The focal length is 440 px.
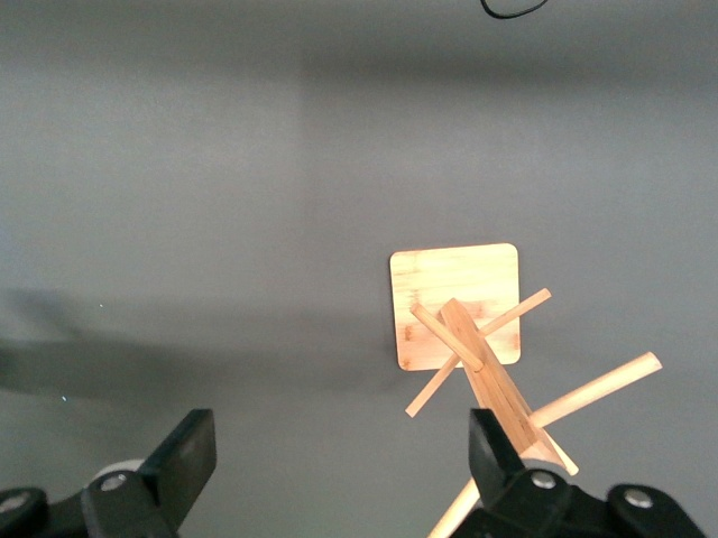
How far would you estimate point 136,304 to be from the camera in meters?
0.598

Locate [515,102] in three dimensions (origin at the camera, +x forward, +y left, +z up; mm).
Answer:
(530, -188, 207)

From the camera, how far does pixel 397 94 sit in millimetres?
535

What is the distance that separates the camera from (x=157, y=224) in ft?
1.894

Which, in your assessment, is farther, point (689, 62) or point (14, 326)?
point (14, 326)

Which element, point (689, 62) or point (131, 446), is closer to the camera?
point (689, 62)

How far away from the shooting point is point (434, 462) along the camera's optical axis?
616mm

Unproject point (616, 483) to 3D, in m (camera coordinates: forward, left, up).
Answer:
(0.608, -0.359, -0.302)

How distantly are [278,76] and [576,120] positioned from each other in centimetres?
37.1

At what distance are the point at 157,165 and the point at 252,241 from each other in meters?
0.158

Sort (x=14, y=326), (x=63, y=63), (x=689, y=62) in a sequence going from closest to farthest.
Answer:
(x=689, y=62) → (x=63, y=63) → (x=14, y=326)

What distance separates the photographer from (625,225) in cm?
54.7

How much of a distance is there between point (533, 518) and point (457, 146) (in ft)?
1.652

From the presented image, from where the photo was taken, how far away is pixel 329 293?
58.1 cm

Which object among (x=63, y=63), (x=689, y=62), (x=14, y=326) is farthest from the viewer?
(x=14, y=326)

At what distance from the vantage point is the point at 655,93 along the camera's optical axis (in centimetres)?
52.0

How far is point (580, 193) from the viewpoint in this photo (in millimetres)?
544

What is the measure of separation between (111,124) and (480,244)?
50.3cm

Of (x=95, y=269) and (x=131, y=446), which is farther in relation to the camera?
(x=131, y=446)

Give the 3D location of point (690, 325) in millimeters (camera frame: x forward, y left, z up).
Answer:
(565, -431, -72)

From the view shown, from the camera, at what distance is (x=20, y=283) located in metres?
0.601

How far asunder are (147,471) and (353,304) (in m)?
0.469

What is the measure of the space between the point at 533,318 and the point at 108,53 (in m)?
0.646
